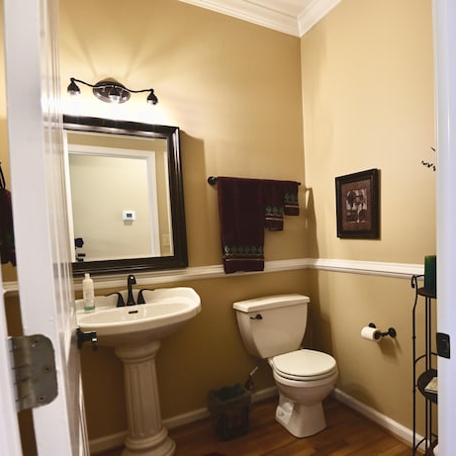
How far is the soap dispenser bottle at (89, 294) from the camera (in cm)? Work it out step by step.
Endpoints: (87, 273), (89, 311)
Physical span ≈ 20.8 cm
Span in the image = √((89 - 87)² + (311 - 273)²) = 38 px
Focal length ≈ 300 px
Distance from the camera = focal length × physical span / span in the image = 300 × 20.8 / 38 = 164.2 cm
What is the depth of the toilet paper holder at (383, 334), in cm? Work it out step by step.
Endpoints: (371, 334), (396, 332)
Physical span ≈ 14.9 cm
Span in the image = √((396 - 371)² + (334 - 332)²) = 25 px
Distance from the camera = focal length × physical span / span in the image = 300 × 14.9 / 25 = 178.8 cm
